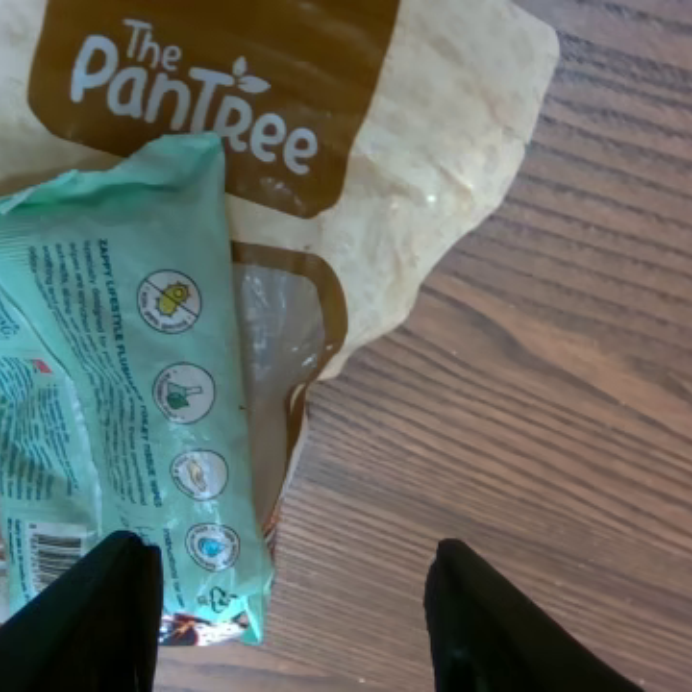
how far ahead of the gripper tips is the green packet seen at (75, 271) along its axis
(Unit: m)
0.047 metres.
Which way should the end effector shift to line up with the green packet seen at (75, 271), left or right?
Left, that's it.
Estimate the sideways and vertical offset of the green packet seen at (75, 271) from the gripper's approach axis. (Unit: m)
You'd move 0.041 metres to the left and 0.031 metres up.
